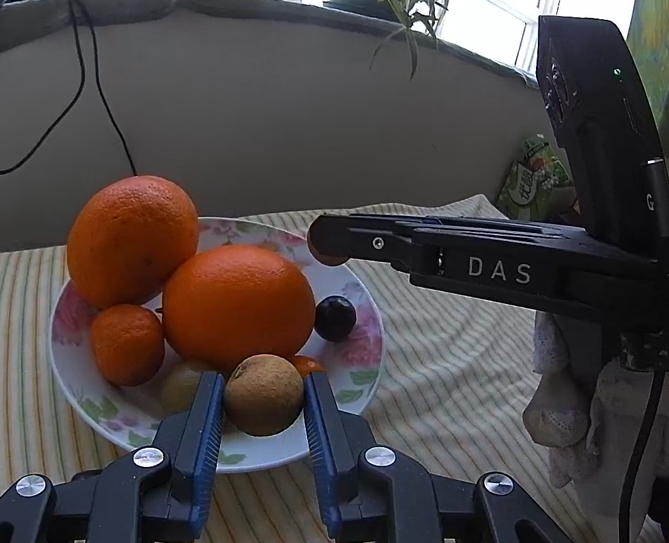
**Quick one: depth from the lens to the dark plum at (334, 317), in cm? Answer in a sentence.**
The depth of the dark plum at (334, 317) is 20.5 centimetres.

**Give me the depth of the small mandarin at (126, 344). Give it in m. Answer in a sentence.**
The small mandarin at (126, 344) is at a depth of 0.147 metres.

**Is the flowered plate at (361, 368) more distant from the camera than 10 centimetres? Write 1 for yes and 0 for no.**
1

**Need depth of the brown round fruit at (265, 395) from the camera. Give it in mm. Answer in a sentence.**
From the viewpoint of this photo, the brown round fruit at (265, 395) is 104 millimetres away.

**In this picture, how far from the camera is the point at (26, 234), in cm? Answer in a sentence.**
The point at (26, 234) lies at roughly 37.7 centimetres from the camera.

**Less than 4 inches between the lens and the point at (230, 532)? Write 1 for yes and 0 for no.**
0

